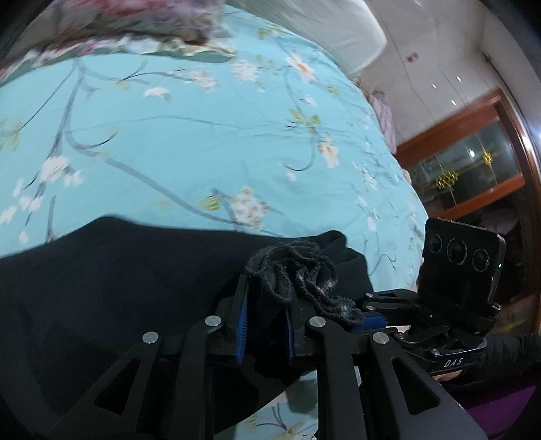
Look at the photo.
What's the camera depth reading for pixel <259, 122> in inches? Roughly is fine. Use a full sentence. The estimated depth of pixel <259, 122> from the camera is 10 inches.
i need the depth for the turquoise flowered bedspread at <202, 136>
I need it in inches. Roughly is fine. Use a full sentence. The camera's distance to the turquoise flowered bedspread at <202, 136> comes out to 7 inches.
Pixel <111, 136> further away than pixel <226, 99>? No
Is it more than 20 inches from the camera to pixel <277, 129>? No
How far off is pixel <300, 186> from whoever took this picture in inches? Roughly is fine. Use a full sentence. Pixel <300, 186> sits 10 inches from the camera.
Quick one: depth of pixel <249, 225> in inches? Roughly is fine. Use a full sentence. The camera is separated from pixel <249, 225> by 8 inches.
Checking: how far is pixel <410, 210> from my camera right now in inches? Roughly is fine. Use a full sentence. The camera's distance to pixel <410, 210> comes out to 19 inches.
